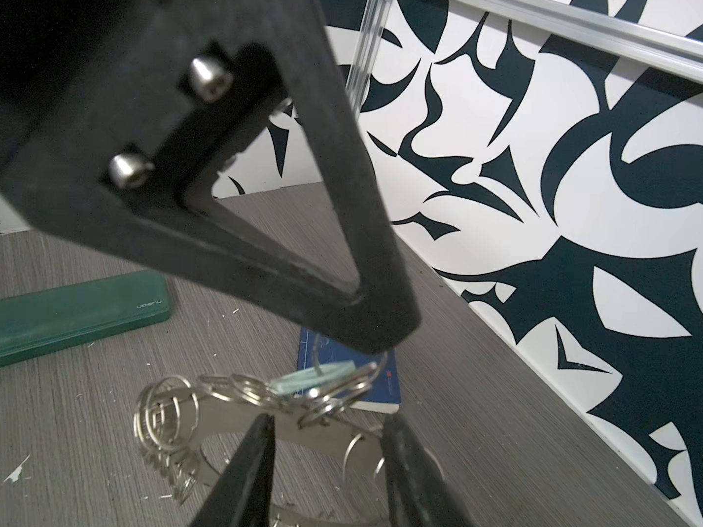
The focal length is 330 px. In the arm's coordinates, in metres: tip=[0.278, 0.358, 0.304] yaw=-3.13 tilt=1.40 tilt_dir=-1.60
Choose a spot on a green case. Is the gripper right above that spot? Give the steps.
Green case: at (58, 321)
Where the gripper would land: (328, 428)
Offset right in the picture ≈ -0.251 m
Offset up in the picture ≈ 0.203 m
Picture right, in the arm's axes = (cos(yaw), sin(yaw)) = (cos(-3.13), sin(-3.13)) = (-1.000, -0.012)
Picture up, in the arm's axes = (-sin(yaw), cos(yaw)) = (0.012, -1.000)
Move = offset right × picture right + offset up × picture up = -0.251 × (-1.000, -0.012) + 0.203 × (0.012, -1.000) = (0.253, -0.200) m
Goal = tip + move = (0.278, 0.358) + (0.253, -0.200) = (0.531, 0.158) m
Distance to move = √(0.253² + (-0.200)²) = 0.323 m
Lined up (within 0.02 m)? 0.323 ≥ 0.02, so no
